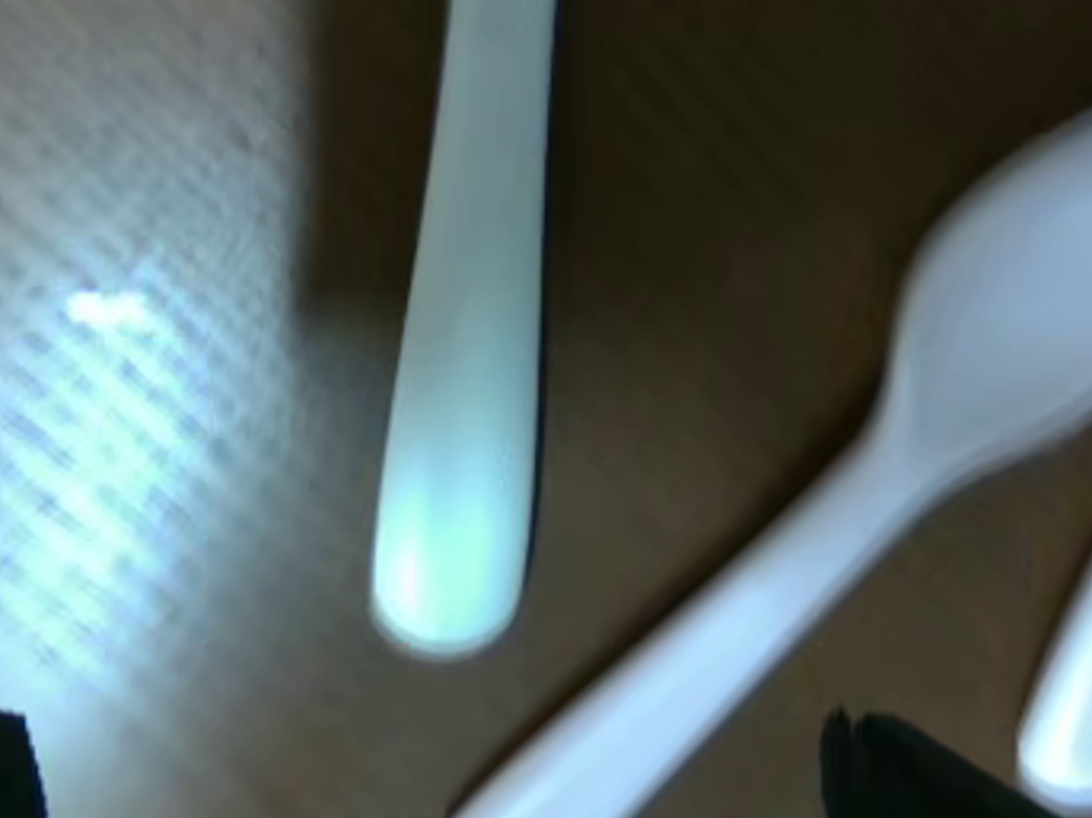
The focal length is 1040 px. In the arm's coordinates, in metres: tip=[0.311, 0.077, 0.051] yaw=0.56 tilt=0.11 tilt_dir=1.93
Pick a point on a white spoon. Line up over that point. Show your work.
White spoon: at (1080, 256)
Where the gripper would land: (401, 492)
Error right in the picture ≈ 0.090 m
Error up in the picture ≈ 0.037 m
Picture right, in the arm's axes = (cos(yaw), sin(yaw)) = (cos(0.56), sin(0.56)) = (0.847, 0.531)
Picture up, in the arm's axes = (-sin(yaw), cos(yaw)) = (-0.531, 0.847)
Move = error right · picture right + error up · picture up = 0.090 · (0.847, 0.531) + 0.037 · (-0.531, 0.847) = (0.057, 0.079) m
New position = tip + move = (0.311, 0.077) + (0.057, 0.079) = (0.368, 0.156) m
Length of the move = √(0.057² + 0.079²) = 0.097 m
Already lined up (within 0.02 m)? 0.097 ≥ 0.02, so no
